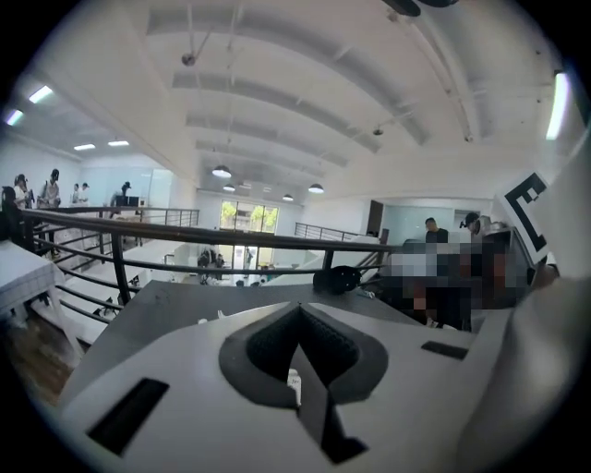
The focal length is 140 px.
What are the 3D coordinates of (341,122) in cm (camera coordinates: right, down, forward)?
(111.0, -274.2, 284.6)

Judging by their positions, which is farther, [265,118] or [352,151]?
[352,151]

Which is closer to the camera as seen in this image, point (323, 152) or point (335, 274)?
point (335, 274)

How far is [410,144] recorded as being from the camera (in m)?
2.648

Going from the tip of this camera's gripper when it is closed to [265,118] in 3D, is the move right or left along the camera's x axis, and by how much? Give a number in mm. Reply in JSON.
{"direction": "left", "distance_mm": 812}

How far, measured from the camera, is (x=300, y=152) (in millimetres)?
4384

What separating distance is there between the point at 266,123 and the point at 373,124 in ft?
8.993

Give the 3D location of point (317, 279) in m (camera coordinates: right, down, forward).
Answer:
(0.125, 0.285, 0.815)

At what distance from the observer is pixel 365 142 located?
3304 millimetres

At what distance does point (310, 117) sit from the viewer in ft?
8.741

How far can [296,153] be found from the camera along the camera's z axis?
14.683 feet

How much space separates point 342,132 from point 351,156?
1.464 meters

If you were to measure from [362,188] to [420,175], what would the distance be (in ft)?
6.091

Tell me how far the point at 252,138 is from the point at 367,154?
367.9cm

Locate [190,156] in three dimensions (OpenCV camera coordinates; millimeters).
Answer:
(-3658, -2631, 3780)

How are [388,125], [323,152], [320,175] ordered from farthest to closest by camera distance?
[320,175]
[323,152]
[388,125]

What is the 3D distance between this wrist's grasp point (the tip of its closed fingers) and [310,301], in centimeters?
61.4

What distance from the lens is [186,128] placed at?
9.367 ft

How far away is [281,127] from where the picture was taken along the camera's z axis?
3308 millimetres

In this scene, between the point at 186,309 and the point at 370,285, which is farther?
the point at 370,285

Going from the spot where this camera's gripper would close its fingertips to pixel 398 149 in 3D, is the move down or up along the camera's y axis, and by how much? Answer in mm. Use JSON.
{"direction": "up", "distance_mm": 2404}

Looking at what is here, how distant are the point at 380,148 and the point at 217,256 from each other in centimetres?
785.0

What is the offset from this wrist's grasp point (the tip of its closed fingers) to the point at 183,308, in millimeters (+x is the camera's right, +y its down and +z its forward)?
(-437, 234, 293)

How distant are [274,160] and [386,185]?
12.946 feet

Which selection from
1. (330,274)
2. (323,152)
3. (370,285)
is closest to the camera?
(330,274)

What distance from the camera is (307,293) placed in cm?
72.5

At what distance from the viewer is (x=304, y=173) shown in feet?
18.137
